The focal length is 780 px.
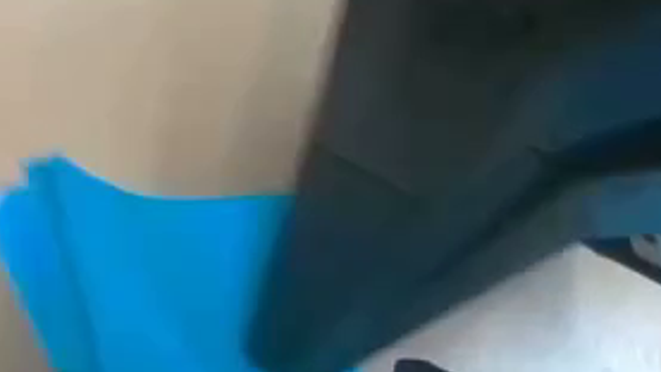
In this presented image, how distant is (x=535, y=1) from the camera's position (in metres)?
0.123

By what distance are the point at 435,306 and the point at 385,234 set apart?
0.014 metres

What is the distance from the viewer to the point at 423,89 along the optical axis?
0.418 feet

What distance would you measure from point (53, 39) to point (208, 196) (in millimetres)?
37

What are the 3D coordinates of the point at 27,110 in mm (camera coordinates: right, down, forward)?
(-46, -12, 114)

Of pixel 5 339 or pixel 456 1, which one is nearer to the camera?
pixel 5 339

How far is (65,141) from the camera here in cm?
11.8

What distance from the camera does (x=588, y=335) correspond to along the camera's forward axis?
0.754ft

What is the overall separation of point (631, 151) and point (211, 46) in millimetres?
74

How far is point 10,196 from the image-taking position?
103 millimetres

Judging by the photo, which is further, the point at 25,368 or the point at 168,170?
the point at 168,170

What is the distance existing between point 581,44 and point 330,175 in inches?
1.59

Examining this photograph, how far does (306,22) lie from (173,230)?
0.224 feet

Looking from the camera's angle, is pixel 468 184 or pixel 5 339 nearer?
pixel 5 339

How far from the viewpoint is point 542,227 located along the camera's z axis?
129 mm

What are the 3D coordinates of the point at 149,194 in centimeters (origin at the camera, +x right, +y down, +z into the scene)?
(-3.0, 0.1, 12.6)

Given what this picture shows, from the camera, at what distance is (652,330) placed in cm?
25.5

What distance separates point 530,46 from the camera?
123 millimetres

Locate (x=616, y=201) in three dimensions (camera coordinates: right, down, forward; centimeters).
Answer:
(4.5, 0.3, 13.5)

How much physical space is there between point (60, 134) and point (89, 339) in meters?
0.035

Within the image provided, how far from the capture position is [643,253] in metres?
0.194
